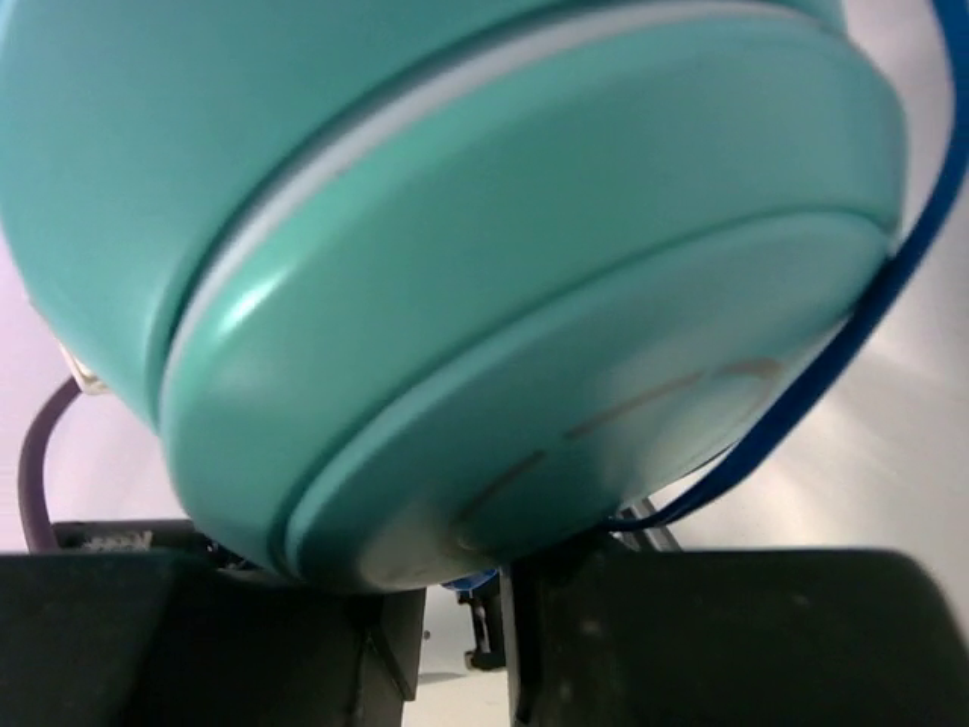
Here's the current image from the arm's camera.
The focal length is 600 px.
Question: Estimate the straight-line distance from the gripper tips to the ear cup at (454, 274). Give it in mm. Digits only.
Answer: 109

